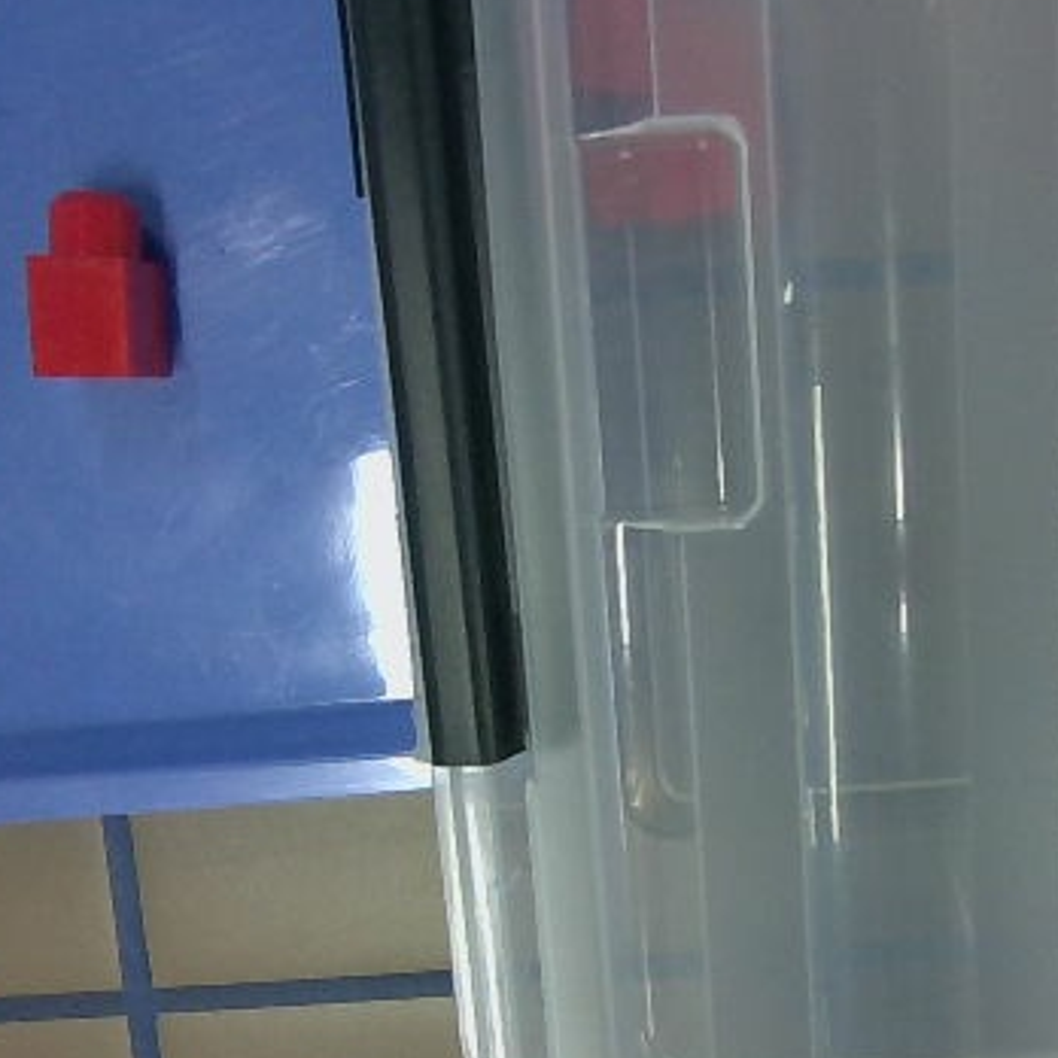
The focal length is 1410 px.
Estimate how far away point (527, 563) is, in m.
0.298
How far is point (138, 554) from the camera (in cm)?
46.9
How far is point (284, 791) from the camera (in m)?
0.457
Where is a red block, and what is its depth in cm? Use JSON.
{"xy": [95, 290], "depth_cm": 42.7}
